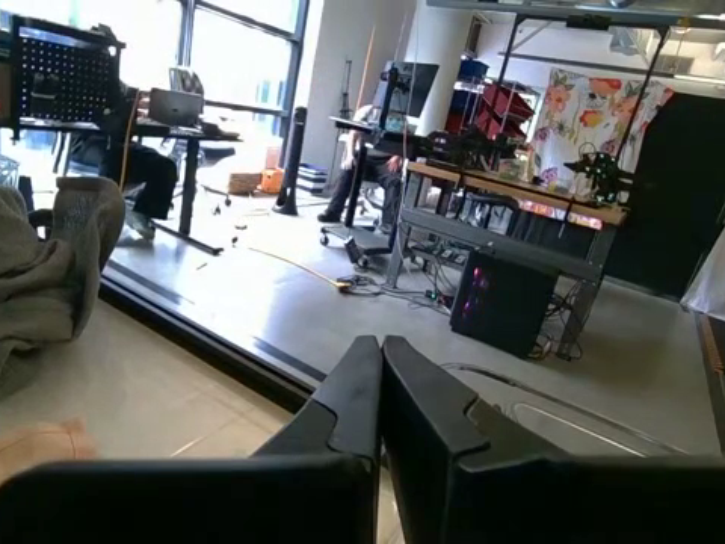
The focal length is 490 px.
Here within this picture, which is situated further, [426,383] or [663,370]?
[663,370]

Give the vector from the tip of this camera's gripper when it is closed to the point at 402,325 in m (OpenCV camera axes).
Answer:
(0.219, 0.287, 2.700)

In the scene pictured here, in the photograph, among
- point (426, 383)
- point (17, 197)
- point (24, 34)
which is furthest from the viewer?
point (24, 34)

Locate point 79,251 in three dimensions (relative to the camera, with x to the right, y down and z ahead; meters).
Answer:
(-0.249, -0.018, 0.415)

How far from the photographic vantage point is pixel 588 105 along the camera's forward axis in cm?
271.1

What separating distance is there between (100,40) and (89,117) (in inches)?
14.13

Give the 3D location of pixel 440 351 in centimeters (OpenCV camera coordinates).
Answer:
(41.0, 42.3, 263.3)

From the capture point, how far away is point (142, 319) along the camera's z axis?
490mm

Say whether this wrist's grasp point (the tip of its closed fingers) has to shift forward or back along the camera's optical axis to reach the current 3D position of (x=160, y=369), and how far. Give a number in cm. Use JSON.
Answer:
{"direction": "forward", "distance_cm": 31.6}

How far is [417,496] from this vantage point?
0.244ft

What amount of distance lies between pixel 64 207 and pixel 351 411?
46.0cm

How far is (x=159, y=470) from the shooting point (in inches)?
1.33

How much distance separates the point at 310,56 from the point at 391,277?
240.0 centimetres

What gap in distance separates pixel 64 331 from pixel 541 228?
2.90 meters

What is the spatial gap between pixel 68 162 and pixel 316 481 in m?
3.10

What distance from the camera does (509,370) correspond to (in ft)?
8.50

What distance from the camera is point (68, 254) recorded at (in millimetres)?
406

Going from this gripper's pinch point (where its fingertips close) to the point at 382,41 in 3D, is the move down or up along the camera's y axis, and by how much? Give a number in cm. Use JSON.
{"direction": "up", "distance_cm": 222.7}

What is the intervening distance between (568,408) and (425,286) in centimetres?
136.1

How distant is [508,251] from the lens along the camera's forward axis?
2801mm

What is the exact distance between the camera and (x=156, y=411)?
37.0 cm

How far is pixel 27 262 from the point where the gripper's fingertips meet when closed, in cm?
39.5

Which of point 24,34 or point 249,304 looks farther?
point 249,304

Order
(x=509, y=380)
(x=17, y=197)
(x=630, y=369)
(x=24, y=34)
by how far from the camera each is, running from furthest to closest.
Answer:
1. (x=630, y=369)
2. (x=509, y=380)
3. (x=24, y=34)
4. (x=17, y=197)

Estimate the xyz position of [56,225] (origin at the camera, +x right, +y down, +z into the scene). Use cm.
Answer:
(-27.6, -4.2, 42.4)

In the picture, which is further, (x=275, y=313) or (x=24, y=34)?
(x=275, y=313)

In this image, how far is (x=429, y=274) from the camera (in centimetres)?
369.1
